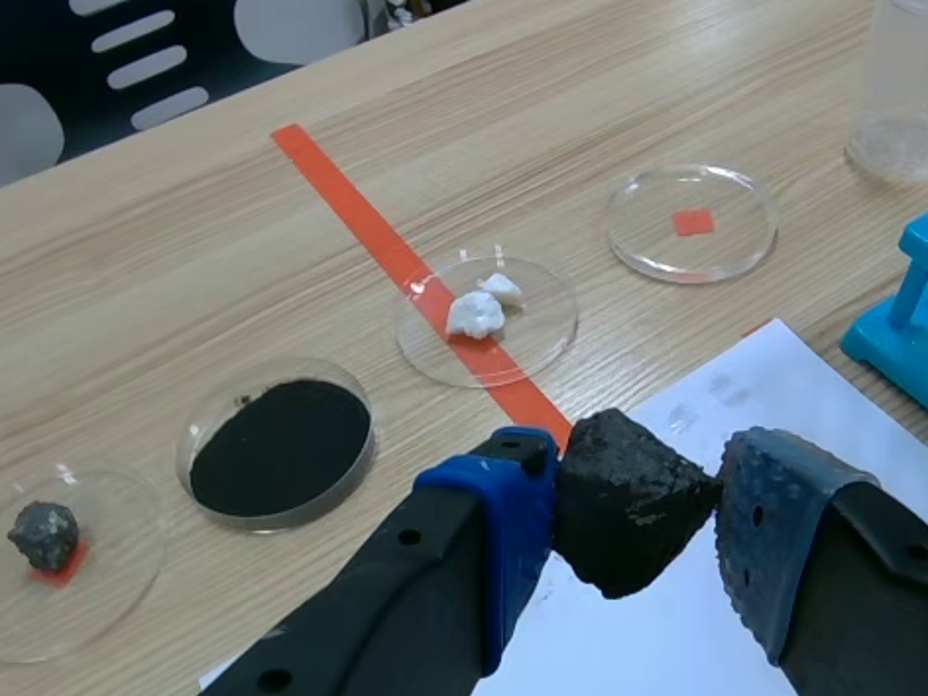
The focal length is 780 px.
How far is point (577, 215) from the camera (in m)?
0.436
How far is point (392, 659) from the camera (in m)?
0.089
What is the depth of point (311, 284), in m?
0.418
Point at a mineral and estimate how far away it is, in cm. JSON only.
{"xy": [626, 498], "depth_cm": 13.8}
